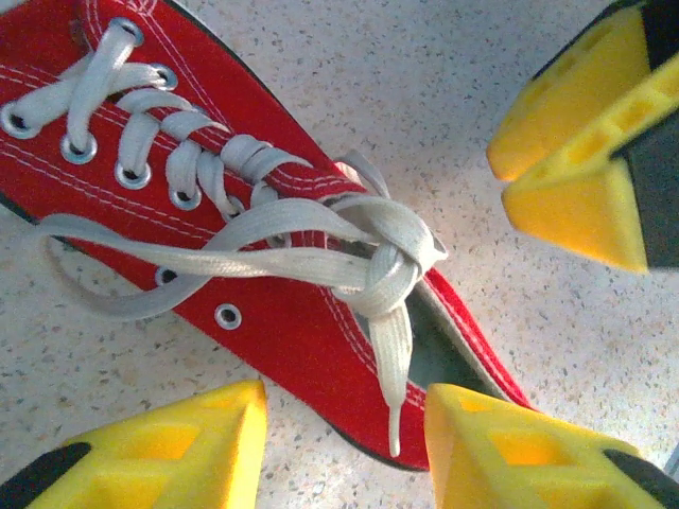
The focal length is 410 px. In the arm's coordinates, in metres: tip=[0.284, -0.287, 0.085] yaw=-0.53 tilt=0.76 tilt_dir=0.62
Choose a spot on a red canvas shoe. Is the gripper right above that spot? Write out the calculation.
Red canvas shoe: at (194, 188)
Going straight down, the gripper lands at: (307, 390)
Error right in the image ≈ -0.035 m
Error up in the image ≈ 0.055 m
Image right, in the arm's axes = (cos(yaw), sin(yaw)) = (cos(-0.53), sin(-0.53)) = (0.863, -0.506)
Image up, in the arm's axes = (-sin(yaw), cos(yaw)) = (0.506, 0.863)
Move = error right * image right + error up * image up = -0.035 * (0.863, -0.506) + 0.055 * (0.506, 0.863) = (-0.002, 0.065) m
New position = tip + move = (0.284, -0.287) + (-0.002, 0.065) = (0.282, -0.222) m
Distance to move = sqrt((-0.002)^2 + 0.065^2) = 0.065 m
Lined up (within 0.02 m)? 0.065 >= 0.02, so no
